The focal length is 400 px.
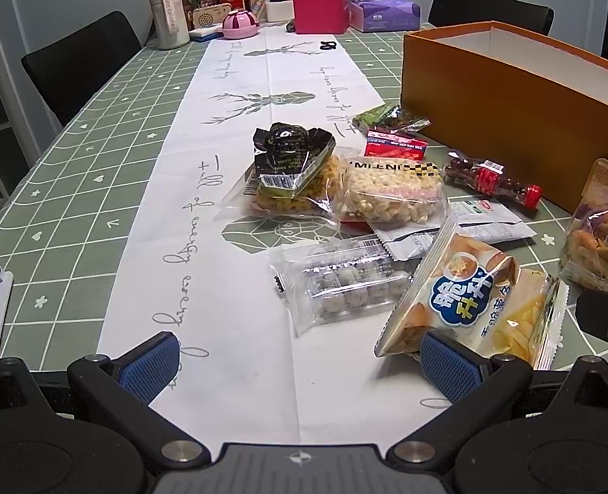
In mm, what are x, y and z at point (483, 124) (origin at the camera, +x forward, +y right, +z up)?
(364, 184, 126)

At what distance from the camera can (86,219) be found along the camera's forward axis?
0.369 m

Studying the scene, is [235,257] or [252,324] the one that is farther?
[235,257]

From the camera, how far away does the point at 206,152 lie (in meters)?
0.442

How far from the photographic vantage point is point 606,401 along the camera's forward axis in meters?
0.069

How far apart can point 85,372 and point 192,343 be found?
0.176 meters

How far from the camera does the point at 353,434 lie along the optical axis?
0.664ft

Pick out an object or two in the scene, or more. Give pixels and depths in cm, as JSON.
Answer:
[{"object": "pink box", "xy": [319, 7], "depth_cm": 78.9}, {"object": "small cola bottle", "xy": [491, 179], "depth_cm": 32.9}, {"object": "puffed-rice pack", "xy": [390, 198], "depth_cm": 28.7}, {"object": "black foil pack", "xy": [290, 152], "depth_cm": 33.8}, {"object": "yellow chip bag", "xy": [479, 306], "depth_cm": 20.9}]

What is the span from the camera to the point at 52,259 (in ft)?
1.072

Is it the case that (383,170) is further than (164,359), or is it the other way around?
(383,170)

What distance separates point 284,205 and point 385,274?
0.108 meters

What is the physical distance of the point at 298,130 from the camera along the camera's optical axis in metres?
0.346

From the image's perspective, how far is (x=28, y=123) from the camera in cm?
117.6

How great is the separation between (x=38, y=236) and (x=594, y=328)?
0.465 metres

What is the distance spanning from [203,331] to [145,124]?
39.3cm

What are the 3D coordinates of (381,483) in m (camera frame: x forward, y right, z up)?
(0.053, 0.012, -0.037)

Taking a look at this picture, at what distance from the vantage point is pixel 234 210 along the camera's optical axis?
356 millimetres

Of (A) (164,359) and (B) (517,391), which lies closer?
(B) (517,391)
